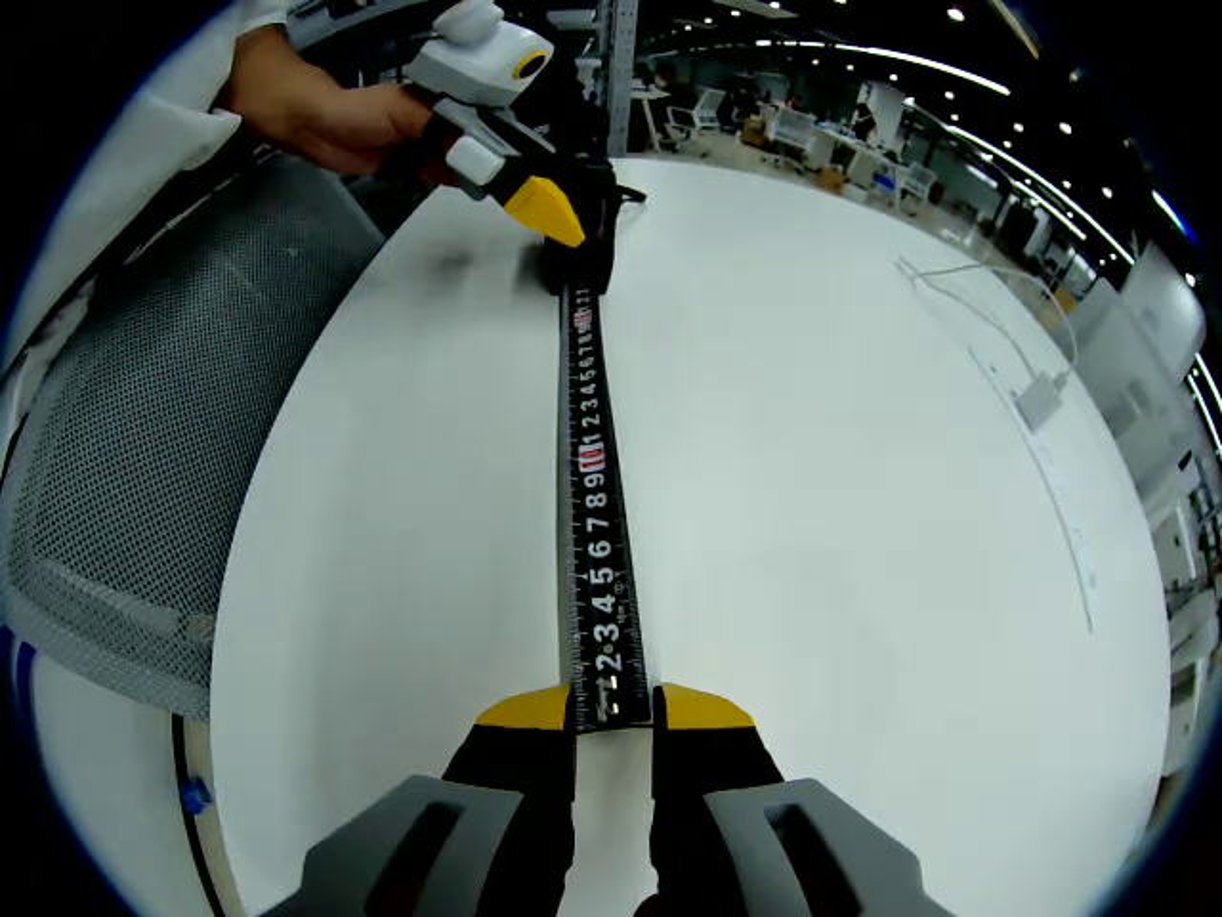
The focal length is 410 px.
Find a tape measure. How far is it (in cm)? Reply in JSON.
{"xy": [608, 682], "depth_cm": 12.0}
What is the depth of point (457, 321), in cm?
22.8
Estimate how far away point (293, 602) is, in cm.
12.8
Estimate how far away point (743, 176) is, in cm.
47.6
